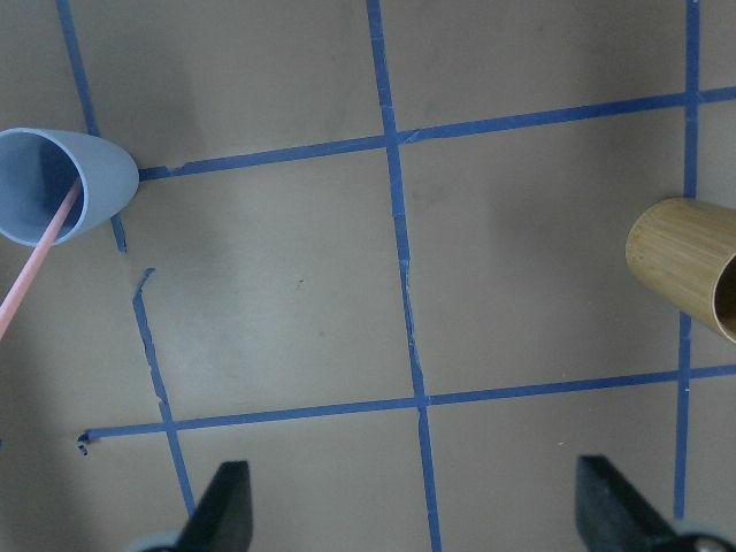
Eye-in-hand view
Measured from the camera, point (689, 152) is 42.5 centimetres away.
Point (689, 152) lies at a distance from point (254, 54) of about 35.4 centimetres.
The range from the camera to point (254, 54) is 42.2 centimetres.
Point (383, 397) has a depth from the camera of 49.9 centimetres.
